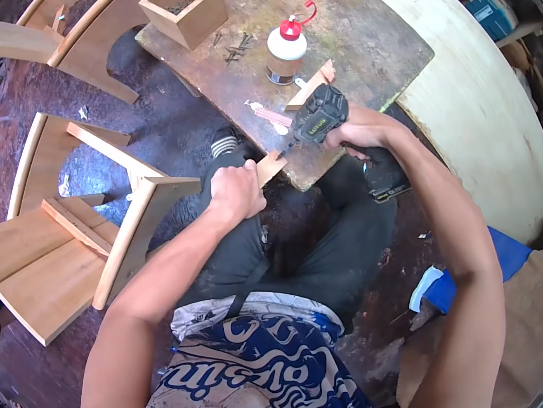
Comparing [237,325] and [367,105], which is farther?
[367,105]

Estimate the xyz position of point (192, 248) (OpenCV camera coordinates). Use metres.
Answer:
(-0.111, 0.063, 0.342)

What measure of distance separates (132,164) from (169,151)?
432 millimetres

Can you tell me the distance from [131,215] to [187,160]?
2.011 ft

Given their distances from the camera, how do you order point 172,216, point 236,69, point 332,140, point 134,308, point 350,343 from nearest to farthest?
point 134,308 → point 332,140 → point 236,69 → point 172,216 → point 350,343

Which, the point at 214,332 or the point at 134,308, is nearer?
the point at 134,308

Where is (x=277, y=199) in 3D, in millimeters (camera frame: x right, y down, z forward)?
(26, -20, 1074)

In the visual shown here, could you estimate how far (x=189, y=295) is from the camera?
0.49m

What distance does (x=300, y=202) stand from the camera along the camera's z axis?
1077mm

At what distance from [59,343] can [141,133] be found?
5.544 feet

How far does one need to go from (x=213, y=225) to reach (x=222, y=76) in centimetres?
35.8

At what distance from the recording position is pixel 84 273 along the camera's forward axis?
538 mm

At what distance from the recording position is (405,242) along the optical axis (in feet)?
3.75

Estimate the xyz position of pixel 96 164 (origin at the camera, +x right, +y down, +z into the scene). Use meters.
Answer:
(-0.868, -0.213, 1.045)

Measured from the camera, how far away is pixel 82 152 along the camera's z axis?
1039 mm

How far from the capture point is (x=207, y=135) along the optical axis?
1.04 m

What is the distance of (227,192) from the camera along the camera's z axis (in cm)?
39.9

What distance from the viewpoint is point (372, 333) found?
116.4 cm

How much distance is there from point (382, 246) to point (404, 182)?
0.734 ft

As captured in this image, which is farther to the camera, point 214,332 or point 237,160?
point 237,160

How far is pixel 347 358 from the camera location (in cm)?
118.6

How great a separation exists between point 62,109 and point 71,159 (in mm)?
346

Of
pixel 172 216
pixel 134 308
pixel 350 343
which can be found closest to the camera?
pixel 134 308
